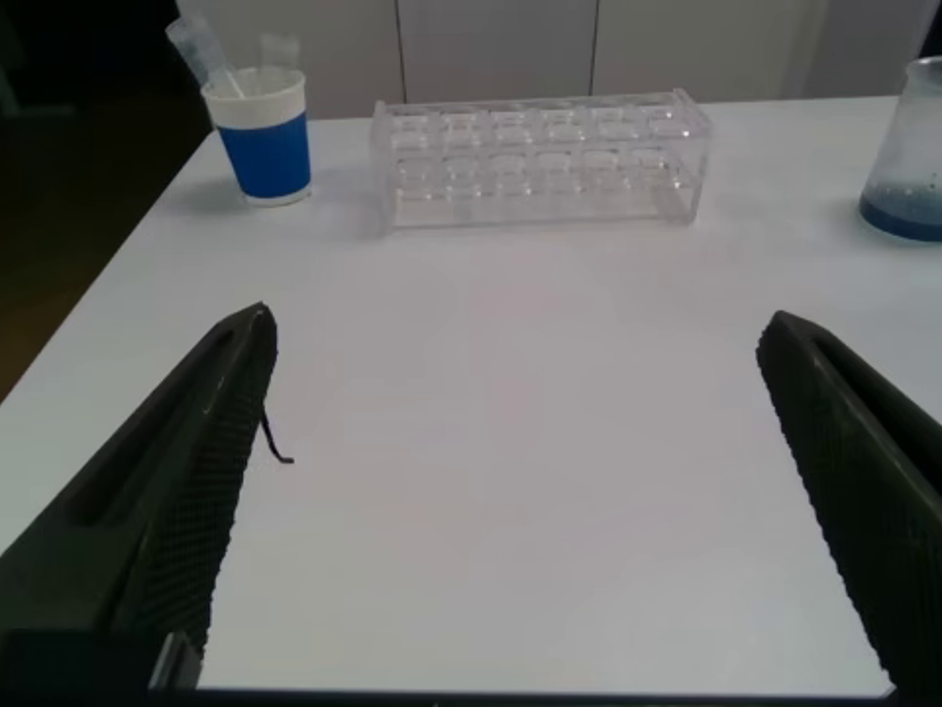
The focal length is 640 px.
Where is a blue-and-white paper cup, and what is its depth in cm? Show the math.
Pixel: (261, 120)
Opposite edges: (251, 70), (263, 205)
Apparent span = √((263 − 251)² + (205 − 70)²) = 136 px
Actual span ≈ 10.6 cm
Depth = focal length × actual span / apparent span = 640 × 10.6 / 136 = 49.9 cm
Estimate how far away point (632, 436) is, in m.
0.319
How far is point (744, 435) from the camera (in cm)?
31.7
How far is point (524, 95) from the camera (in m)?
1.333
